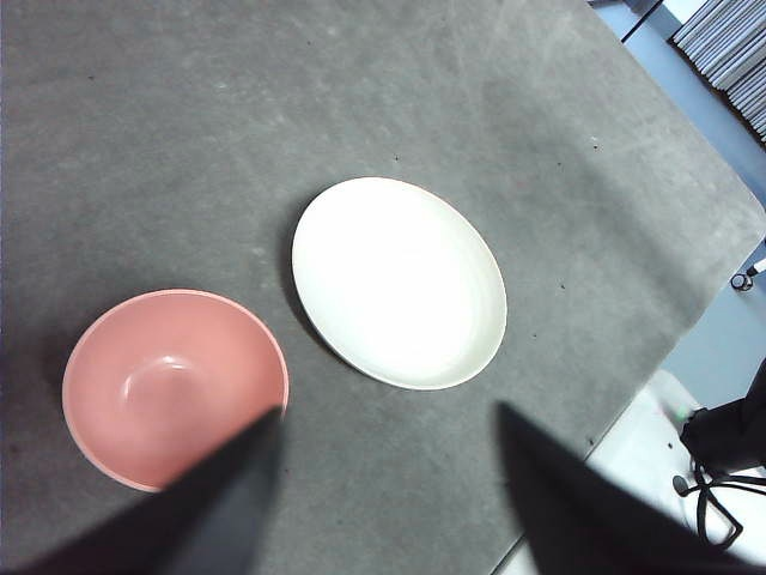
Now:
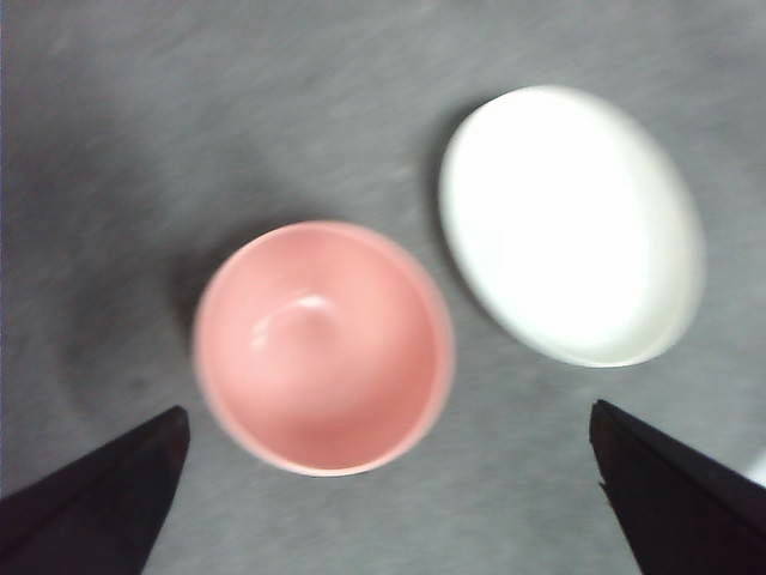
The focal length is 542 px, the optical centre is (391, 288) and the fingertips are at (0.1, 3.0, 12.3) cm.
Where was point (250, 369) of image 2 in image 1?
[117, 420]
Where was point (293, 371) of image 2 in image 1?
[159, 420]
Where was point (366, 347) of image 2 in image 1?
[225, 394]
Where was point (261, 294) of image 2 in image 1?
[126, 352]
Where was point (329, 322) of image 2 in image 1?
[190, 375]
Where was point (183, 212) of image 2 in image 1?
[60, 297]
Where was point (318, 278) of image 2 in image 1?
[178, 336]
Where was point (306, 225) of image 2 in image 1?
[163, 292]
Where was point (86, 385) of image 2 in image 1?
out of view
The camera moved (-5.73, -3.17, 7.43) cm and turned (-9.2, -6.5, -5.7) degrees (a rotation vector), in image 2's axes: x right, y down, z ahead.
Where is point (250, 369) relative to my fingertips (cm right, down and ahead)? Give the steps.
In image 1: (117, 420)
Lens distortion: small
With the camera's turn undone = (117, 420) rotated by (9.2, 6.5, 5.7) degrees = (189, 304)
Parallax in y = 304 − 369 = -65 px
Pixels from centre = 304 − 288 = 16 px
Depth = (focal length × move down − pixels from centre × move ahead) / parallax = (542 × (-3.17) − 16 × 7.43) / (-65) = (-1718.14 − 118.88) / (-65) = -1837.02 / (-65) = 28.3 cm
Right of the camera = (x − centre x) × depth / focal length = (250 − 391) × 28.3 / 542 = -7.4 cm
Down from the camera = (y − centre y) × depth / focal length = (369 − 288) × 28.3 / 542 = 4.2 cm
Offset = (right, down, depth) − fingertips = (-7.4, 4.2, 28.3) − (0.1, 3.0, 12.3) = (-7.5, 1.2, 16.0) cm
Between the fingers? no
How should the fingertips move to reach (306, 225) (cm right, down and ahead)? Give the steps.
In image 1: (163, 292)
Lens distortion: small
With the camera's turn undone = (163, 292) rotated by (9.2, 6.5, 5.7) degrees = (235, 187)
Parallax in x = 235 − 306 = -71 px
Pixels from centre = 235 − 391 = -156 px
Depth = (focal length × move right − pixels from centre × move ahead) / parallax = (542 × (-5.73) − (-156) × 7.43) / (-71) = (-3105.66 − (-1159.08)) / (-71) = -1946.58 / (-71) = 27.4 cm
Right of the camera = (x − centre x) × depth / focal length = (306 − 391) × 27.4 / 542 = -4.3 cm
Down from the camera = (y − centre y) × depth / focal length = (225 − 288) × 27.4 / 542 = -3.2 cm
Offset = (right, down, depth) − fingertips = (-4.3, -3.2, 27.4) − (0.1, 3.0, 12.3) = (-4.4, -6.2, 15.1) cm
Between the fingers? no
